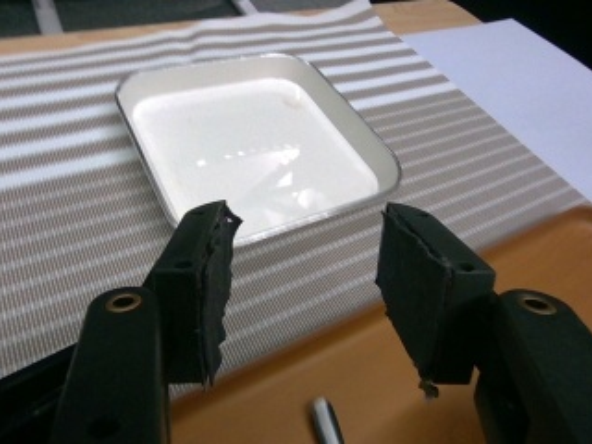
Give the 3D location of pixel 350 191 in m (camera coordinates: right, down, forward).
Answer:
(0.034, -0.020, 0.260)

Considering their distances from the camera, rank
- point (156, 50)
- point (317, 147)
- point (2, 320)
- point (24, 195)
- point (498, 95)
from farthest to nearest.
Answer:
1. point (498, 95)
2. point (156, 50)
3. point (317, 147)
4. point (24, 195)
5. point (2, 320)

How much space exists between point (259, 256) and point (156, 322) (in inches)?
5.91

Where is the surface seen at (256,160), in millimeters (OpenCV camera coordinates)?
(-26, -40, 258)

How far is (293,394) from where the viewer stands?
17.4 cm

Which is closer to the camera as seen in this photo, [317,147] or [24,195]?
[24,195]

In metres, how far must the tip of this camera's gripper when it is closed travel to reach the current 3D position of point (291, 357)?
0.087

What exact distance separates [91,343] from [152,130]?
21.8cm

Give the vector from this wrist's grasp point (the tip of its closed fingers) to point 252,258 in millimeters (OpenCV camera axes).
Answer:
(-26, 13, 100)

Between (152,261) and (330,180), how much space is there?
0.405ft

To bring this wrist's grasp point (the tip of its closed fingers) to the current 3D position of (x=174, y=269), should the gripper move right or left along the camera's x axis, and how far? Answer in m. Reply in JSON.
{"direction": "left", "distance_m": 0.025}

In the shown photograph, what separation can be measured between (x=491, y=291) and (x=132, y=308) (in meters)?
0.065

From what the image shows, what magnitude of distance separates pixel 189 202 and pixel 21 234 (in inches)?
3.38

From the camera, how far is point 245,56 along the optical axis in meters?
0.303

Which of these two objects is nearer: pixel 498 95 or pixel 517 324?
pixel 517 324

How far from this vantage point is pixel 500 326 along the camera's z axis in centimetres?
7.2

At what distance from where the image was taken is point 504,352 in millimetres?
69

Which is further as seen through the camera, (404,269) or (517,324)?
(404,269)

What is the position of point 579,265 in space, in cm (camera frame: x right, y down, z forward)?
(17.9, 2.7, 26.5)

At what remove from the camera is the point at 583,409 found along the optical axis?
5.2 cm

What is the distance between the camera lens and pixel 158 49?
0.314 meters

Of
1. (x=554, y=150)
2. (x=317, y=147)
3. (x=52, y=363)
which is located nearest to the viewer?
(x=52, y=363)

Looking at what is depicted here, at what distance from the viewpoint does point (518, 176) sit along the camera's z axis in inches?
12.24

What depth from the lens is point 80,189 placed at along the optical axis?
21.5 cm

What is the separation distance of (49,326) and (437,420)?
6.99 inches

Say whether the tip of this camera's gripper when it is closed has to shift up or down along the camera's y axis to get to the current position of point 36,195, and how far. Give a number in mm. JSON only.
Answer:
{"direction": "up", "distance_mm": 21}

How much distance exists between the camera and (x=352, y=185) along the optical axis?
26.3cm
